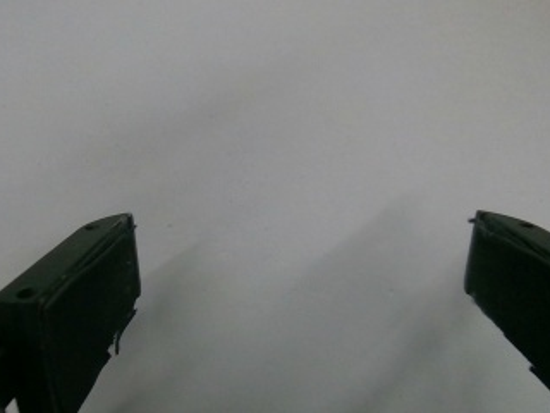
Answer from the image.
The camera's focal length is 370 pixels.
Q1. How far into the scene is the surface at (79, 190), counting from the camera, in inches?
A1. Approx. 5.1 in.

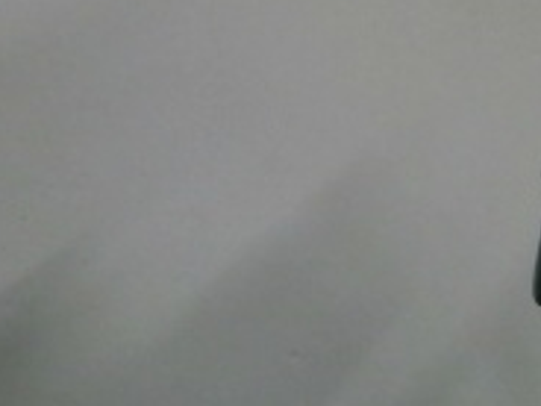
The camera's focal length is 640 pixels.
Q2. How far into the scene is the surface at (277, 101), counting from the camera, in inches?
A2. Approx. 6.0 in.

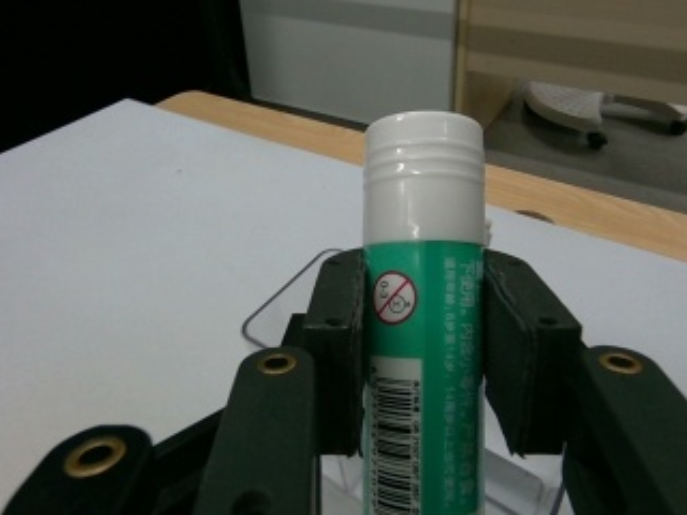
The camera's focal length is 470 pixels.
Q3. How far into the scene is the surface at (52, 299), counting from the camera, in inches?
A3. Approx. 14.5 in.

